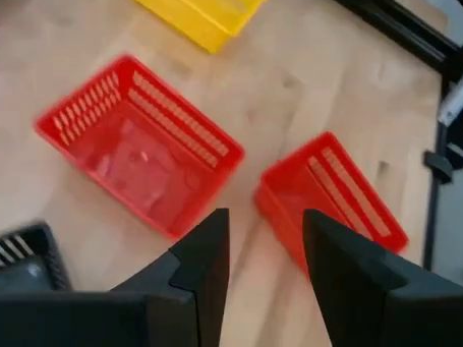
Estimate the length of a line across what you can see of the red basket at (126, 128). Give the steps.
True size ~ 11.3 cm
Opposite edges: (103, 187), (178, 96)
Apparent size = sqrt((178 - 103)**2 + (187 - 96)**2) = 118 px
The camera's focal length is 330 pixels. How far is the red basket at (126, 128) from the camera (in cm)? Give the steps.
Distance = focal length * true size / apparent size = 330 * 11.3 / 118 = 31.6 cm
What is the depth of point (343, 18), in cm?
54.0
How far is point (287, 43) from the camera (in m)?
0.47
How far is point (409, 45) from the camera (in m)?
0.57
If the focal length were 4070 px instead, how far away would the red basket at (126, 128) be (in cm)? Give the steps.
Distance = focal length * true size / apparent size = 4070 * 11.3 / 118 = 389.8 cm
